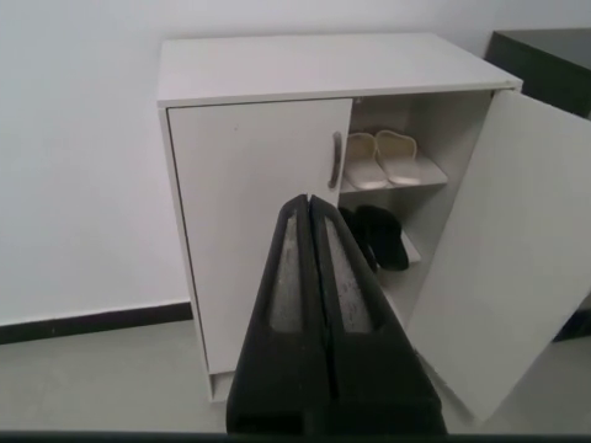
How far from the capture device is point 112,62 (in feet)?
2.36

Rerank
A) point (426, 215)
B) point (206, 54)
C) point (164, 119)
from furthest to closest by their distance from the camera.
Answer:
point (426, 215), point (206, 54), point (164, 119)

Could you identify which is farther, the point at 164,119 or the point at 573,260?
the point at 573,260

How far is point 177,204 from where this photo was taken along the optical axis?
58.0 cm

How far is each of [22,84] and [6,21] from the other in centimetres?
10.4

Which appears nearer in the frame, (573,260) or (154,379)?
(573,260)

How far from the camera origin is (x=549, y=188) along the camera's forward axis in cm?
64.9

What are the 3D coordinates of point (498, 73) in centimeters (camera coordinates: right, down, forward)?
(30.8, -22.6, 63.1)

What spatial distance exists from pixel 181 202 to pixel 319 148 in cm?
21.7

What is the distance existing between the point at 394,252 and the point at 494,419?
1.864 feet

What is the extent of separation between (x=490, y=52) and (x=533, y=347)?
0.60 meters

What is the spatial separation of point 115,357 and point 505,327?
95.9 centimetres

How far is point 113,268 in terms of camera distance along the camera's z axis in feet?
3.33

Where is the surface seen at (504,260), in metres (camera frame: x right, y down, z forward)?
(0.379, 0.071, 0.752)

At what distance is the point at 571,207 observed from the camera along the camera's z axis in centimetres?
63.3

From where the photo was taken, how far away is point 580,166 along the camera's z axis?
607 mm

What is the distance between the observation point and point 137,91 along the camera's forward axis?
762mm

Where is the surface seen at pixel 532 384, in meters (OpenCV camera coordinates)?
(0.671, 0.463, 1.164)

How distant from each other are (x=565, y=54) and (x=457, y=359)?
0.65 m

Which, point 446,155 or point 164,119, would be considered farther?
point 446,155

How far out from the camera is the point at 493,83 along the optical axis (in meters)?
0.60

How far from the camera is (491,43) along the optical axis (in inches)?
34.09

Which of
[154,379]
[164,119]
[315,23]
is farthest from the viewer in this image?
[154,379]
